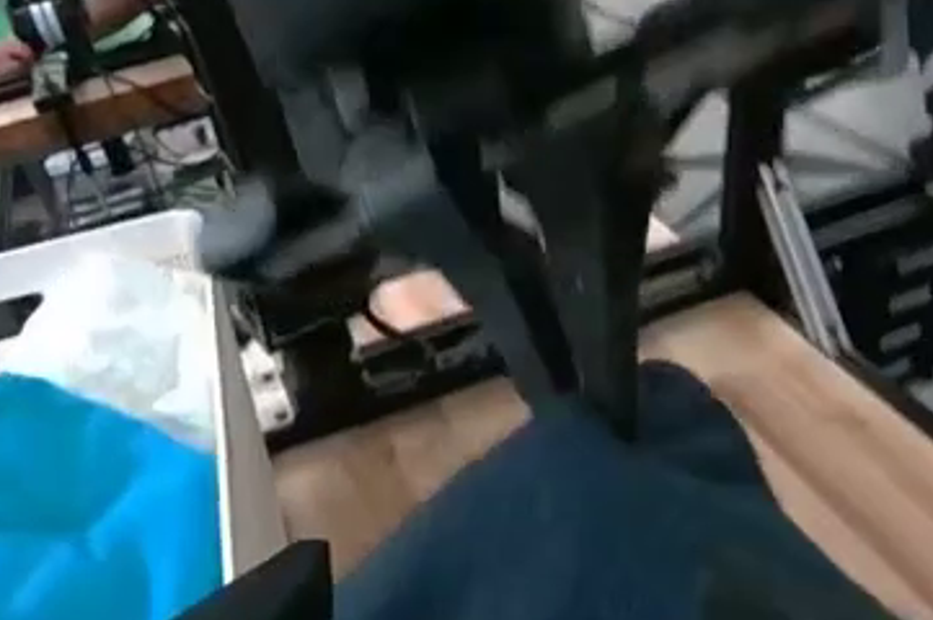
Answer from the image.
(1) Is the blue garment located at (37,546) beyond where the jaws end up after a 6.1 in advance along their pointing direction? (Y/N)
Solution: Y
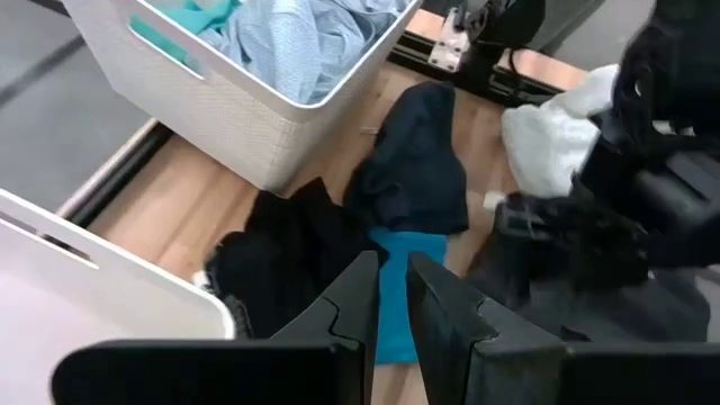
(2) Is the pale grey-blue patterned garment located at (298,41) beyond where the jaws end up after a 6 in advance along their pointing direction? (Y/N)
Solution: Y
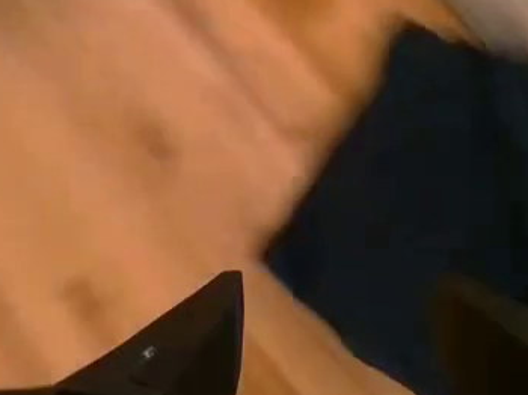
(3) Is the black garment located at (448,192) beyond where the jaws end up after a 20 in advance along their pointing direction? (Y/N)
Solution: N
